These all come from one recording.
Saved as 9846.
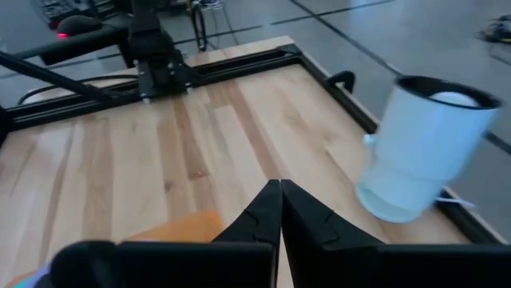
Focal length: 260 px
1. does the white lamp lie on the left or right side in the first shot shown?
right
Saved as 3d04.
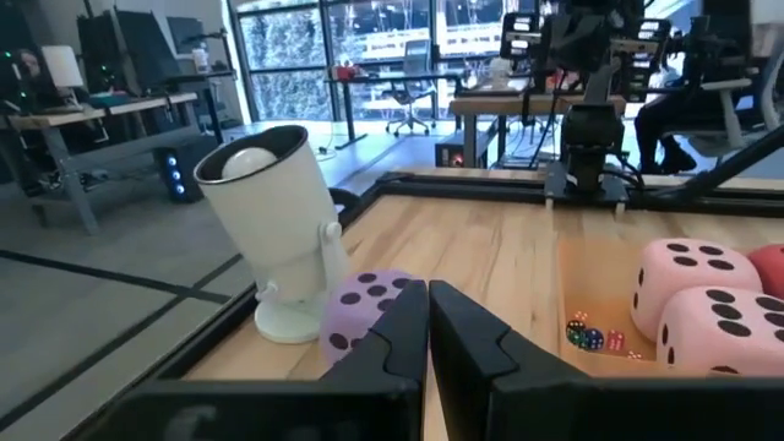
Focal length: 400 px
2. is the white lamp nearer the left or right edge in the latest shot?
left
